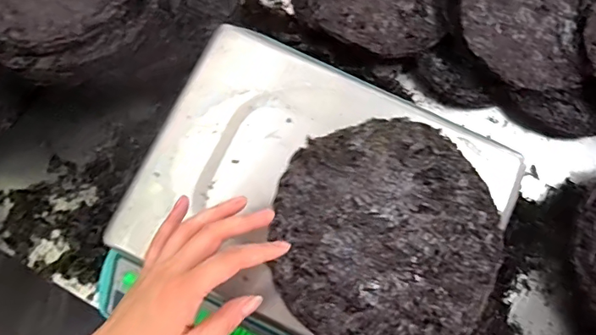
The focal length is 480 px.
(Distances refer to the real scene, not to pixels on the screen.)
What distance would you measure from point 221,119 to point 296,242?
0.138 m

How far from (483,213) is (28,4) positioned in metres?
0.441

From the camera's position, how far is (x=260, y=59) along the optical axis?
469mm

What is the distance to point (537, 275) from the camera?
576 mm

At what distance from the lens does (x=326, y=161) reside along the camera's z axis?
43.8 cm

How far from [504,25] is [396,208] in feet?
0.911

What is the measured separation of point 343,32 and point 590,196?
338 millimetres

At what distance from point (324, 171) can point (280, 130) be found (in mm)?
61

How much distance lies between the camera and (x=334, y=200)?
1.428 feet

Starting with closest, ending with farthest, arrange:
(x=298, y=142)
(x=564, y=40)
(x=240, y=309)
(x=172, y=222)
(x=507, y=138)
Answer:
1. (x=240, y=309)
2. (x=172, y=222)
3. (x=298, y=142)
4. (x=564, y=40)
5. (x=507, y=138)

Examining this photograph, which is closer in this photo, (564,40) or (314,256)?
(314,256)

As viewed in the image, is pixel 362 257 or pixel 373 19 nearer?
pixel 362 257

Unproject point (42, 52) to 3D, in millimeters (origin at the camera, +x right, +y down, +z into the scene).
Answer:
(-227, -106, 467)

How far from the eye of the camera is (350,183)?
43.5cm

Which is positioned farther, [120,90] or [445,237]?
[120,90]

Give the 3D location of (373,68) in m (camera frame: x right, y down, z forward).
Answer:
(0.101, -0.131, 0.626)

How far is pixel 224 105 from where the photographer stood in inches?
18.59

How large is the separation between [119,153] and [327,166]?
33.3cm

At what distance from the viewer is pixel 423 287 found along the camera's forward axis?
41.8 centimetres

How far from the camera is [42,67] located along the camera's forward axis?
0.483 m

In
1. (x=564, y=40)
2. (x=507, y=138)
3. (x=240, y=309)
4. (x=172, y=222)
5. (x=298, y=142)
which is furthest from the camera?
(x=507, y=138)

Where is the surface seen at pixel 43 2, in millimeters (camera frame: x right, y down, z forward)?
(-221, -147, 453)

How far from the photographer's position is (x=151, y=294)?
34.2 cm
